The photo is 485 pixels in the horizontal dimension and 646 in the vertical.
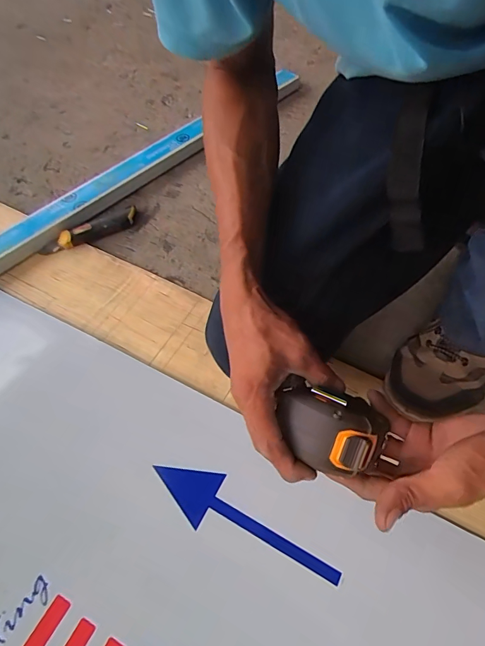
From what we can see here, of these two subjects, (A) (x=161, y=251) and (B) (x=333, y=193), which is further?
(A) (x=161, y=251)

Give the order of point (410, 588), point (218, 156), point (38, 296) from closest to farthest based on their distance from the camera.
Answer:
point (218, 156) → point (410, 588) → point (38, 296)

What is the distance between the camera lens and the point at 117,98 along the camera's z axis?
0.88 meters

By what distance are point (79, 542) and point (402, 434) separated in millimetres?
504

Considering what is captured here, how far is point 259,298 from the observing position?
0.32 meters

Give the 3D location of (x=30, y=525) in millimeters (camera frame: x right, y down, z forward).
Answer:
(-284, 271, 556)

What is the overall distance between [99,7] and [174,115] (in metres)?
0.66

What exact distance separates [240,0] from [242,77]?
9.1 centimetres

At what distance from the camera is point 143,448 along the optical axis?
2.245 feet

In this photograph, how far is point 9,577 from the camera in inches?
21.07

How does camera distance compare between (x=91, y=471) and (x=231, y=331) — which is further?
(x=91, y=471)

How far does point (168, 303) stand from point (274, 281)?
225mm

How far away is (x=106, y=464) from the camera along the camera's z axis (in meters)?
0.64

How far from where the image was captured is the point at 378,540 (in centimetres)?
44.0

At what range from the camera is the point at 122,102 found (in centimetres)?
86.1

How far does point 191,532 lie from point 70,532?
0.27 m

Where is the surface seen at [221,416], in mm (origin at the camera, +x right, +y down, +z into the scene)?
(-39, 176, 765)

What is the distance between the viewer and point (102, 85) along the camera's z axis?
2.979ft

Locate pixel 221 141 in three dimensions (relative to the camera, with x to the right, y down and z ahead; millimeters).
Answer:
(-19, -164, 356)

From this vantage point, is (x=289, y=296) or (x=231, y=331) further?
(x=289, y=296)

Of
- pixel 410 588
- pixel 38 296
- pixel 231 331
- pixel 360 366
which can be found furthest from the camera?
pixel 38 296

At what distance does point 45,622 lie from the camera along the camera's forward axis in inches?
14.35

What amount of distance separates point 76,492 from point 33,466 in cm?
8.3
